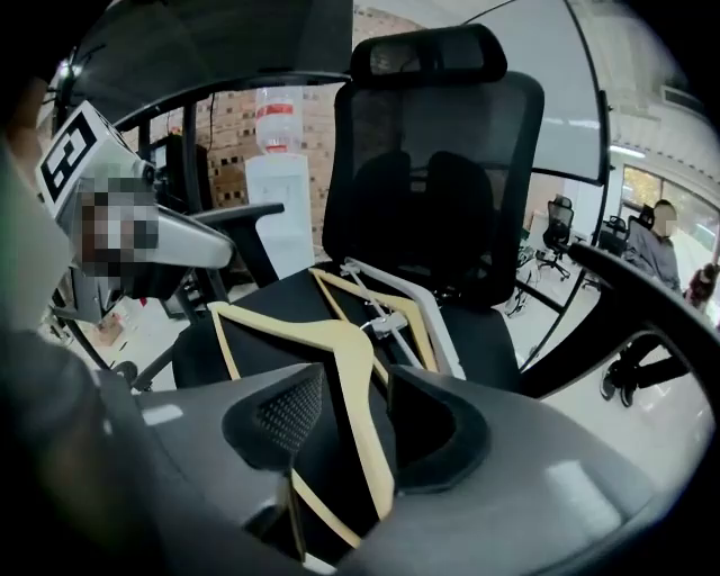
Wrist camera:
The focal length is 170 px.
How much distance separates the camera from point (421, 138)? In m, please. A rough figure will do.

About 0.27 meters.

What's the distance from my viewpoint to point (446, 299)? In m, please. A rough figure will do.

About 0.32 meters.

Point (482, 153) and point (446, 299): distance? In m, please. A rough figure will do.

About 0.29 meters.

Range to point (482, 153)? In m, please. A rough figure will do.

About 0.23 meters.

